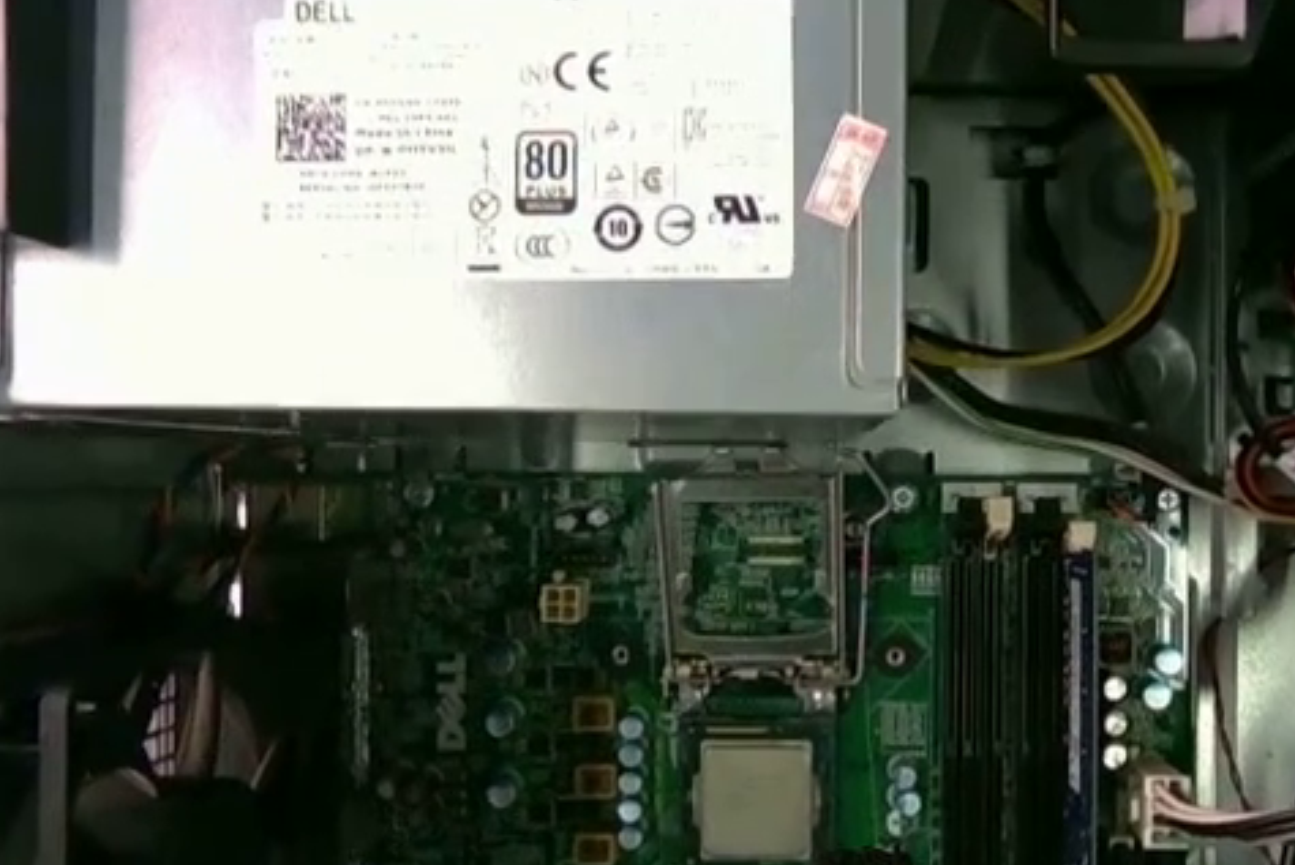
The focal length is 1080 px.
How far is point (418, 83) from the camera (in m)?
0.15
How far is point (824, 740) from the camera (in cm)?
29.1
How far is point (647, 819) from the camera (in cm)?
29.3
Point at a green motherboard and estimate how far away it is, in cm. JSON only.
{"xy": [642, 691], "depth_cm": 29.4}
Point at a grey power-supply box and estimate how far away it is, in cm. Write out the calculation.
Position in the image: (503, 137)
Edge pixels: (94, 131), (901, 140)
Size in the image = √((901 - 94)² + (140 - 131)²) = 807 px
Real size ≈ 11.7 cm
Distance = focal length × real size / size in the image = 1080 × 11.7 / 807 = 15.7 cm
